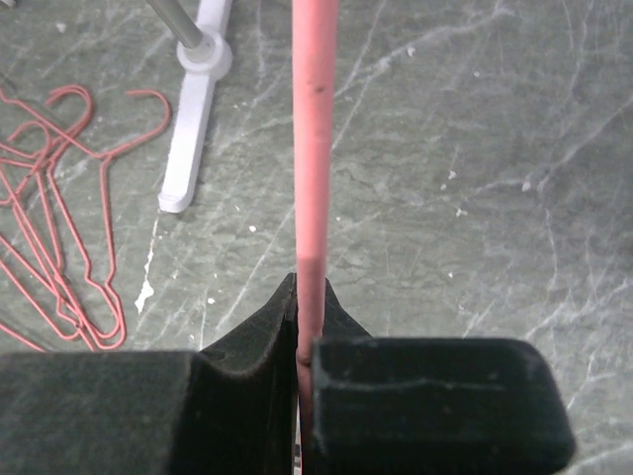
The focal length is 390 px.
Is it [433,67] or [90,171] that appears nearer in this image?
[433,67]

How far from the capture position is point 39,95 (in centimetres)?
48.6

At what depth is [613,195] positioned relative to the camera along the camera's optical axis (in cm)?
39.9

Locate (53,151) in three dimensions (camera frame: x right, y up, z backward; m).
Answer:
(-0.336, 0.103, -0.478)

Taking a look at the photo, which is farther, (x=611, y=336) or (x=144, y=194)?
(x=144, y=194)

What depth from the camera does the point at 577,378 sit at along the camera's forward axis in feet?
1.288

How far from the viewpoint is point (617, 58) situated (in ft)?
1.336

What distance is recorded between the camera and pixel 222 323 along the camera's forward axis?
0.440m

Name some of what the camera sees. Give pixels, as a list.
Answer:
- pink wire hanger (314, 148)

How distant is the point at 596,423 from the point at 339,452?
0.484m

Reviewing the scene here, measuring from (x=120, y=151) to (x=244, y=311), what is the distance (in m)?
0.246

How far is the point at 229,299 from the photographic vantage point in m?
0.440

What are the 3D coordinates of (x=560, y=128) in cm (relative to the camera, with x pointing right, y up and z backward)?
(25.1, 11.3, -41.0)

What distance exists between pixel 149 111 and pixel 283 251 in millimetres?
238

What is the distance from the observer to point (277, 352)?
0.259 feet

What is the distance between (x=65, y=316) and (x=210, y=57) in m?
0.342

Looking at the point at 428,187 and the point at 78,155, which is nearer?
the point at 428,187

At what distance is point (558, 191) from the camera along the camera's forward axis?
0.406 metres
